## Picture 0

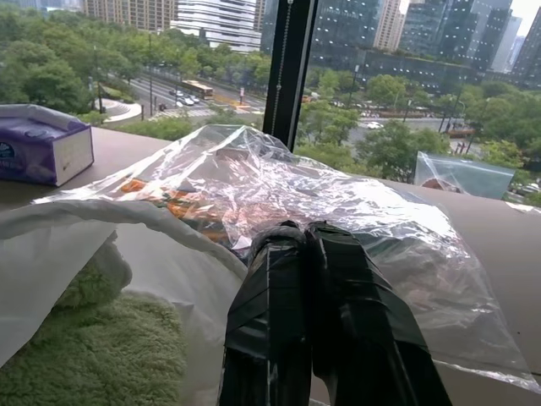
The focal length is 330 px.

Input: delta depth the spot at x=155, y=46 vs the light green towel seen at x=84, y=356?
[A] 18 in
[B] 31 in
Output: B
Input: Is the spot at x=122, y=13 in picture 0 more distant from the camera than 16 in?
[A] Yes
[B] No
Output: A
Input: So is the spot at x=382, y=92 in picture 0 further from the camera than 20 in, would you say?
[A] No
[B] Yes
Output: B
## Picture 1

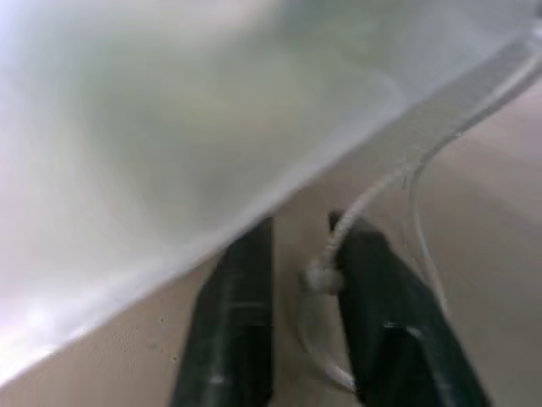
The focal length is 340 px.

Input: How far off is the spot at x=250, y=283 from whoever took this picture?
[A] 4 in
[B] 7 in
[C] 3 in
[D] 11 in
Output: C
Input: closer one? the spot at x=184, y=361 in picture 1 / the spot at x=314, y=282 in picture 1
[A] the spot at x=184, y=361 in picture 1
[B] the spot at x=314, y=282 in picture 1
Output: A
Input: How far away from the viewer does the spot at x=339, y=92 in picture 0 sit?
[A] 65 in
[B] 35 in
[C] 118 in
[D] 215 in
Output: B
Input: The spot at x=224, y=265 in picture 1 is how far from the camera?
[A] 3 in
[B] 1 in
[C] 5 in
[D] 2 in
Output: A
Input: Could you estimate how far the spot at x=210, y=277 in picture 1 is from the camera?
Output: 3 in.
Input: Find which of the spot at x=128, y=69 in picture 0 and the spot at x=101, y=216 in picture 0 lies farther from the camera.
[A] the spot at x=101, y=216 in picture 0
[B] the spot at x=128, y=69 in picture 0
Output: B
